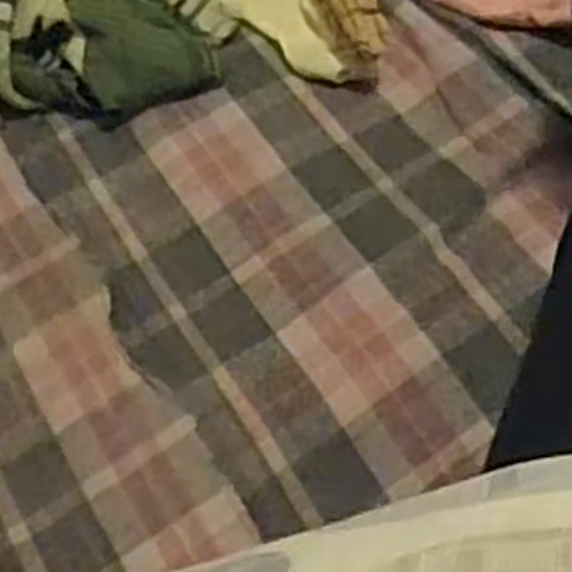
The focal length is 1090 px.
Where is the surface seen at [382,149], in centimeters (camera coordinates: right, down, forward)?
(6.5, -9.2, 73.1)

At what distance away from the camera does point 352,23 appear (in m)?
0.74

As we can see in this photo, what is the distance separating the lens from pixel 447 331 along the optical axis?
641mm

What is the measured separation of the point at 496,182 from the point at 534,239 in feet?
0.16

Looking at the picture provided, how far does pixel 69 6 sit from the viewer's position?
2.553 ft

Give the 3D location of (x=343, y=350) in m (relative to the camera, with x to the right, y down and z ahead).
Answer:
(0.034, 0.038, 0.645)

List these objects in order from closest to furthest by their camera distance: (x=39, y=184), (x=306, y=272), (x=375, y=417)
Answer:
(x=375, y=417) → (x=306, y=272) → (x=39, y=184)

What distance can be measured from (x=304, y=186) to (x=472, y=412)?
0.20m

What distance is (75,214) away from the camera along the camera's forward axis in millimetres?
737

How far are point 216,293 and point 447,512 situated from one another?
28.3cm

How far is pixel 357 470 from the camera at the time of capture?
0.60 metres

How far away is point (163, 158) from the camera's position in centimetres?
74.9

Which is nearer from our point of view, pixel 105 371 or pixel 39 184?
pixel 105 371

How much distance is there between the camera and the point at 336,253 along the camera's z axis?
68.5 centimetres

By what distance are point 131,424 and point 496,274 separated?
9.33 inches

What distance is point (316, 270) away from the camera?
680mm

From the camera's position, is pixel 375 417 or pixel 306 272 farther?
pixel 306 272

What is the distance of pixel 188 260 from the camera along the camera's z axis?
0.70 meters

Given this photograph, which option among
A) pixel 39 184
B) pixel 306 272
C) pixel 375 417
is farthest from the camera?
pixel 39 184

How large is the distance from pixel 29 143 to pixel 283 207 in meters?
0.19

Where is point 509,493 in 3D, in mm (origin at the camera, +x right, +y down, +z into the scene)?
(91, 84, 438)

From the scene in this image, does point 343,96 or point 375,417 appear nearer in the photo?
point 375,417

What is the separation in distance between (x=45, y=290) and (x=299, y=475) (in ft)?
0.71
